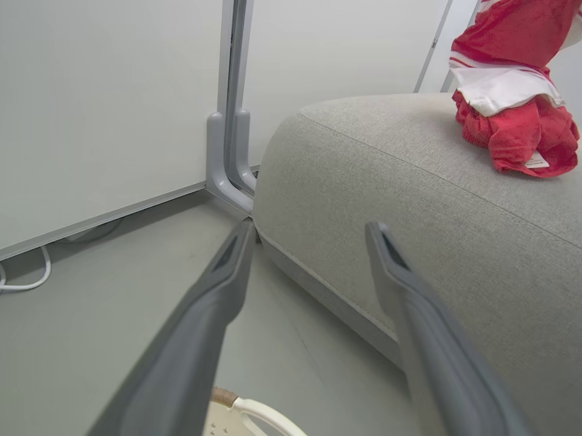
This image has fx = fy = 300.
Q: Give me the range from the camera to the spot at pixel x=381, y=122. Roughly is fine.
A: 393 mm
Q: Give me the range from the camera to the spot at pixel x=120, y=198. Roughly is fine.
A: 573 mm
Q: Give me the range from the camera to the spot at pixel x=384, y=412. Roughly is fine.
A: 426 mm
Q: Give me the range from the camera to the spot at pixel x=330, y=126. Roughly is fine.
A: 403 mm
Q: Give me the range from the camera to the spot at pixel x=2, y=384. Roughly is fine.
A: 390 mm
Q: Give me the range from the camera to the spot at pixel x=379, y=252. Roughly is fine.
A: 81 mm
Q: How far is it from the spot at pixel x=2, y=384 over to the spot at pixel x=120, y=198? Roughly is fine.
A: 315 mm
